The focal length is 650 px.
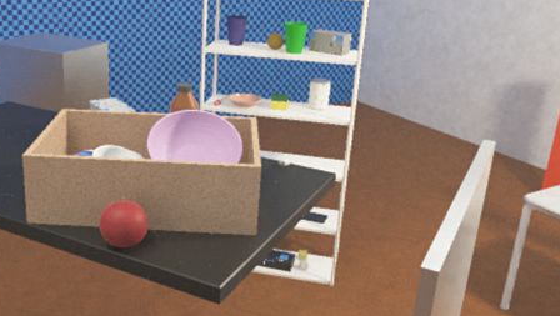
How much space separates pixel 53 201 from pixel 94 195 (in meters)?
0.070

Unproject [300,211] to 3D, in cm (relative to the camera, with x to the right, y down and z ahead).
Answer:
(3.5, 9.7, 118.6)

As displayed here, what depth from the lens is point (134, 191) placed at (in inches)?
40.52

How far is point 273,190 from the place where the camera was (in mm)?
1247

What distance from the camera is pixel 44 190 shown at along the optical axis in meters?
1.019

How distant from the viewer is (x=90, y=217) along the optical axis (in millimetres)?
1041

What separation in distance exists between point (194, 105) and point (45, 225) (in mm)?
452

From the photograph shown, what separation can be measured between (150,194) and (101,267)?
1.707 meters

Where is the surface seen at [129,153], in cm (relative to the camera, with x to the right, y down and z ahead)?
(-26.8, -0.9, 113.8)

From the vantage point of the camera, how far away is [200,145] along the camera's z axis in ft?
3.906

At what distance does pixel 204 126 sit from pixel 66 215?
11.99 inches

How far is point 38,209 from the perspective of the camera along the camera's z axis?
103.0cm

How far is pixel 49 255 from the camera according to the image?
2.660 m

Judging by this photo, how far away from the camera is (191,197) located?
1.039m
